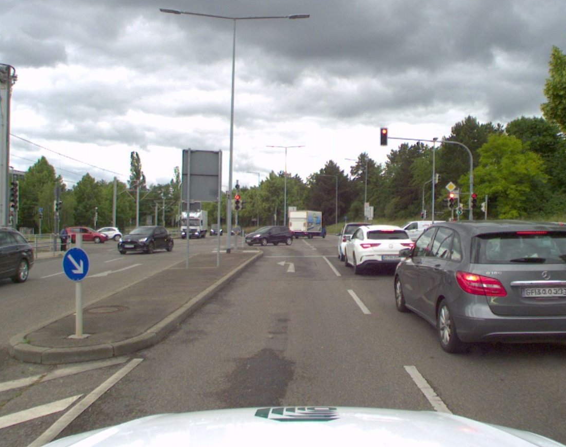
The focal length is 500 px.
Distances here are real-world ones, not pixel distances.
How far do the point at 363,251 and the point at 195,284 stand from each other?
4.99 meters

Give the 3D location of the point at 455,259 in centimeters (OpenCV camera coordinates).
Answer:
(195, 40, 564)

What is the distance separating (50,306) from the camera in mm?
9402

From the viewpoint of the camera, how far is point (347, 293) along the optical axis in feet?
34.8

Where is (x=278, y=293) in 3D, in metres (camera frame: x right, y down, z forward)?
(-0.10, 1.48, 10.65)

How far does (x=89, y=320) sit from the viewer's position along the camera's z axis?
262 inches

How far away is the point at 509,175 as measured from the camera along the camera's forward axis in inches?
2504

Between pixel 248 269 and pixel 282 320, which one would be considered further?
pixel 248 269

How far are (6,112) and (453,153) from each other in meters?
64.9

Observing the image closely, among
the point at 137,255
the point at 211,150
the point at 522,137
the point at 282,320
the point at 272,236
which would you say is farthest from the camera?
the point at 522,137

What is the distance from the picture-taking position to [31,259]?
45.7 ft

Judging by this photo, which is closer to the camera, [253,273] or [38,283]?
[38,283]

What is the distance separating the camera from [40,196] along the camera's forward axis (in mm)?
70339

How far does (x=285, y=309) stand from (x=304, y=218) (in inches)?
1970

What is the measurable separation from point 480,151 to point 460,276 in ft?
223

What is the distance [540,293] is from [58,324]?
19.6ft

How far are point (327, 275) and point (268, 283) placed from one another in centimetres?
238

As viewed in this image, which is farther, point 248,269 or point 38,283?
point 248,269

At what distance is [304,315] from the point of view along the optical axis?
810 cm

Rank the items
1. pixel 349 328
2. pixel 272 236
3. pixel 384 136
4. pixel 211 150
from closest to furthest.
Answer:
pixel 349 328, pixel 211 150, pixel 384 136, pixel 272 236

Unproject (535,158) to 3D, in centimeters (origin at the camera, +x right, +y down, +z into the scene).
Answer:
(3282, -833, 6456)

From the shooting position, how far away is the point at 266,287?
11.8 meters

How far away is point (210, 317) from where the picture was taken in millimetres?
8032
